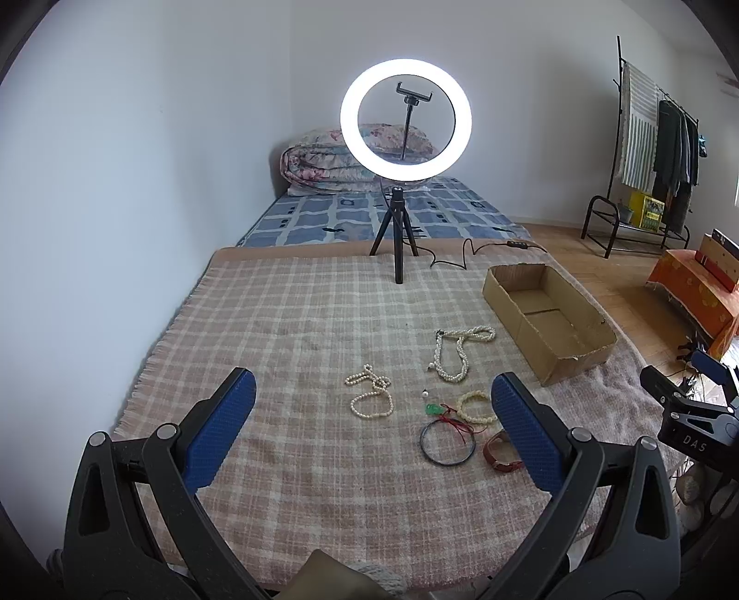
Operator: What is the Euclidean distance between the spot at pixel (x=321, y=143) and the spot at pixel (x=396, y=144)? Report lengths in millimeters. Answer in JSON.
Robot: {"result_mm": 337}
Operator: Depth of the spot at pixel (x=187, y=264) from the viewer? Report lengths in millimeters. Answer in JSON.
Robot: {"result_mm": 576}
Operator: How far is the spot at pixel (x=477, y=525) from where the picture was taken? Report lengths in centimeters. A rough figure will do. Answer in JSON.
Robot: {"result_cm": 21}
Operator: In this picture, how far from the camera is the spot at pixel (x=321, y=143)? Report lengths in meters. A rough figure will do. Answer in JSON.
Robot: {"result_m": 1.14}
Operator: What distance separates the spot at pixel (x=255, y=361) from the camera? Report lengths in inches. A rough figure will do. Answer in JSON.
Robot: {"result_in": 16}
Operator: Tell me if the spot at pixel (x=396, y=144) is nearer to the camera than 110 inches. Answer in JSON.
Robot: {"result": true}
